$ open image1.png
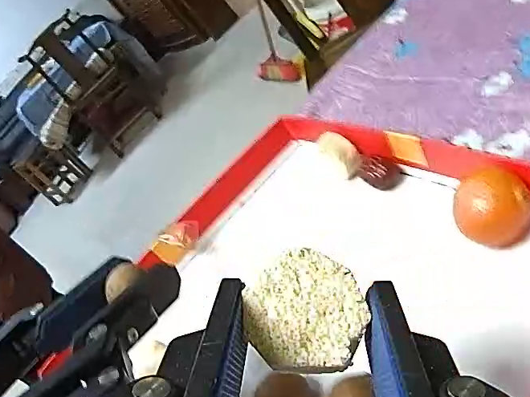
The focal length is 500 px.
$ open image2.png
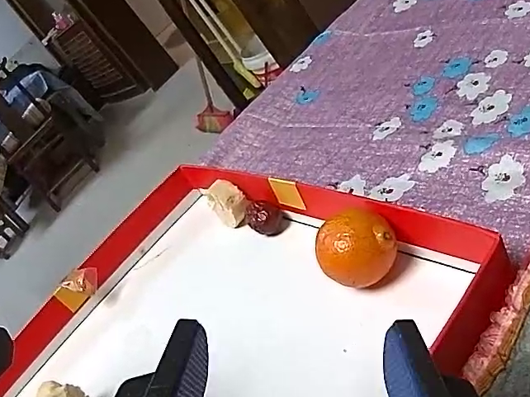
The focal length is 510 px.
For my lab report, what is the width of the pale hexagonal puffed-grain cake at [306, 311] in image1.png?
The pale hexagonal puffed-grain cake at [306, 311] in image1.png: about 3 centimeters.

